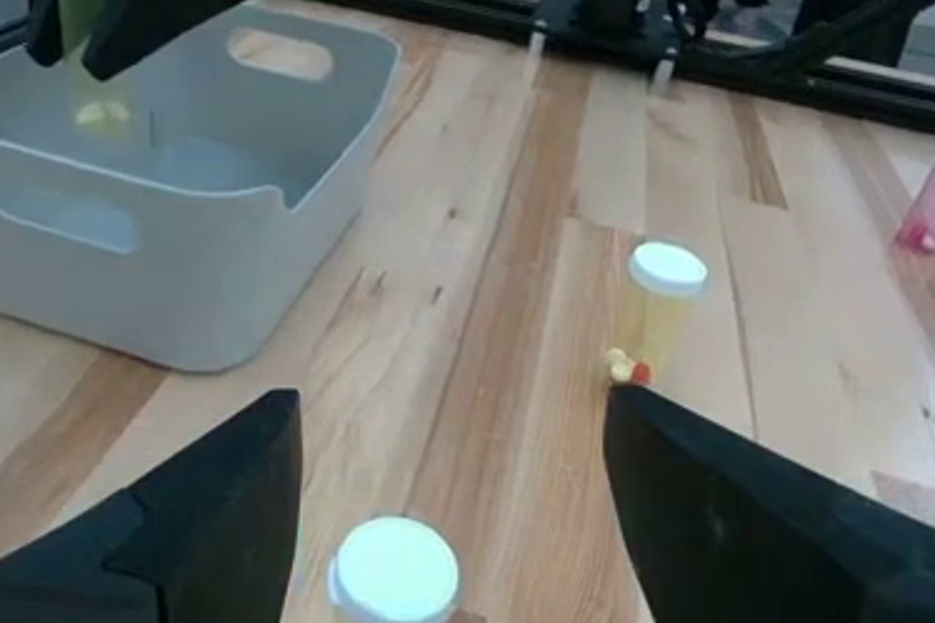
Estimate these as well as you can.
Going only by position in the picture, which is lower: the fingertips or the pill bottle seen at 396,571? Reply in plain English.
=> In the picture, the pill bottle seen at 396,571 appears lower than the fingertips.
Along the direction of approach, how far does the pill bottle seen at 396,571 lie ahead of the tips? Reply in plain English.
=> Something like 53 millimetres.
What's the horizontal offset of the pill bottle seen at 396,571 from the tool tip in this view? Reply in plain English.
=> My estimate is 9 millimetres to the left.
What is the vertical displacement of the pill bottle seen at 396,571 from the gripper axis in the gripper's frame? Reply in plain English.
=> Roughly 68 millimetres down.
